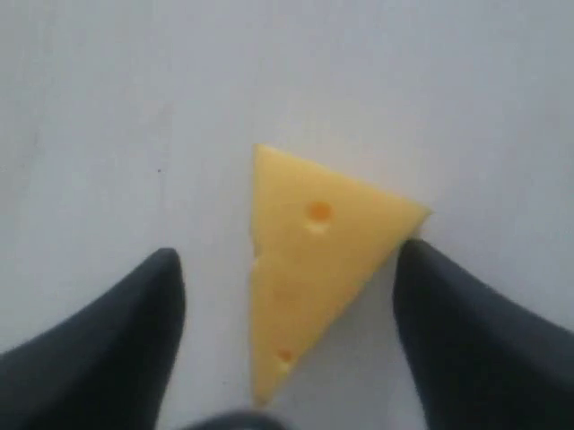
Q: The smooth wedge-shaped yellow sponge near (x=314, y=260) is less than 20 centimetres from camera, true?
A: yes
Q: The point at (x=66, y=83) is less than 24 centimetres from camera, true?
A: yes
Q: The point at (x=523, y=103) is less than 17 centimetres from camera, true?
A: yes
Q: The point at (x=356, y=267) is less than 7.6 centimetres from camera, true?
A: no
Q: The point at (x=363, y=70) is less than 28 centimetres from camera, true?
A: yes
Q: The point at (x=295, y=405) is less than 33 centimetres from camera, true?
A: yes
